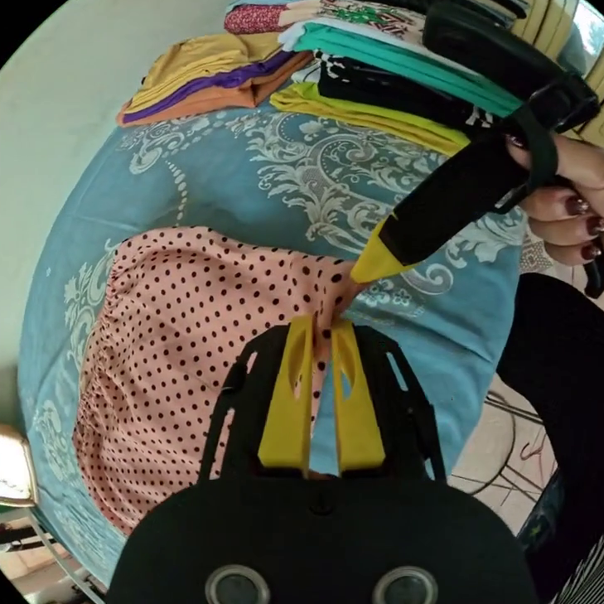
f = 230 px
<question>What's the camera depth reading for point (204, 505)?
Options: 0.04 metres | 0.06 metres</question>
<answer>0.04 metres</answer>
<question>How far away from the viewer does point (258, 525) sit?
Options: 0.04 metres | 0.08 metres</question>
<answer>0.04 metres</answer>
<question>Work out how far point (369, 420) is from the camera's viewpoint.
Options: 0.43 metres | 0.23 metres | 0.13 metres | 0.07 metres</question>
<answer>0.07 metres</answer>
<question>Any idea how far point (355, 433) is from point (258, 525)?
Options: 0.09 metres | 0.19 metres | 0.04 metres | 0.41 metres</question>
<answer>0.04 metres</answer>
<question>How far is point (339, 509) from me, looking through this camera?
Options: 0.04 metres | 0.02 metres</question>
<answer>0.04 metres</answer>
<question>Find the distance between point (355, 433) and the camera.
Options: 0.12 metres | 0.06 metres</question>
<answer>0.06 metres</answer>
